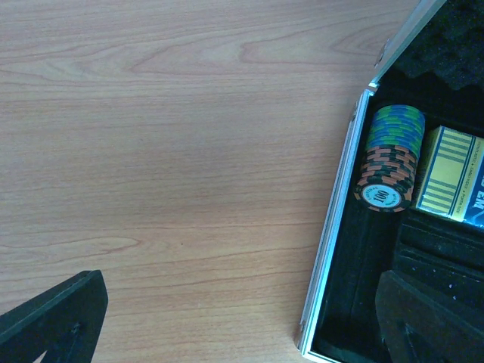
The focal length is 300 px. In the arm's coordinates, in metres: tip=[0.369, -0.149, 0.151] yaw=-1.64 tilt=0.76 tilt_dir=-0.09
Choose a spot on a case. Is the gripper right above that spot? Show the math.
Case: pixel (429, 68)
Going straight down, the gripper lands at: (238, 285)
Error right in the picture ≈ 0.124 m
Error up in the picture ≈ 0.134 m
Picture right, in the arm's axes = (cos(yaw), sin(yaw)) = (cos(-1.64), sin(-1.64)) = (-0.069, -0.998)
Picture up, in the arm's axes = (-sin(yaw), cos(yaw)) = (0.998, -0.069)
Move = error right * picture right + error up * picture up = 0.124 * (-0.069, -0.998) + 0.134 * (0.998, -0.069) = (0.125, -0.133) m
Target = tip + move = (0.369, -0.149) + (0.125, -0.133) = (0.494, -0.282) m
Length of the move = sqrt(0.125^2 + (-0.133)^2) = 0.183 m
Lined up (within 0.02 m)? 0.183 >= 0.02, so no
